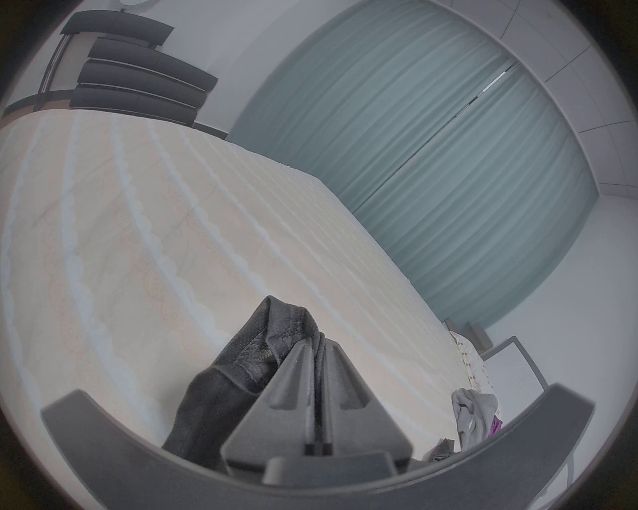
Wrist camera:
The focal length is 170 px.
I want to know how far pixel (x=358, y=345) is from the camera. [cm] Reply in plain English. Maybe 23.9 cm.
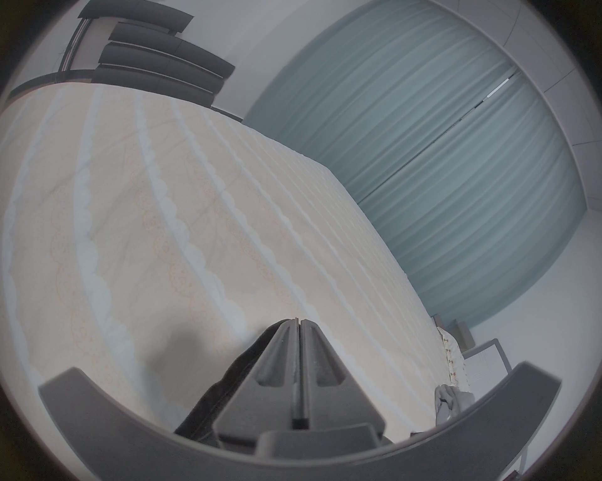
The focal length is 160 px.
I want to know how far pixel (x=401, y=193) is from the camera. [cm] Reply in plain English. Maybe 112.4 cm.
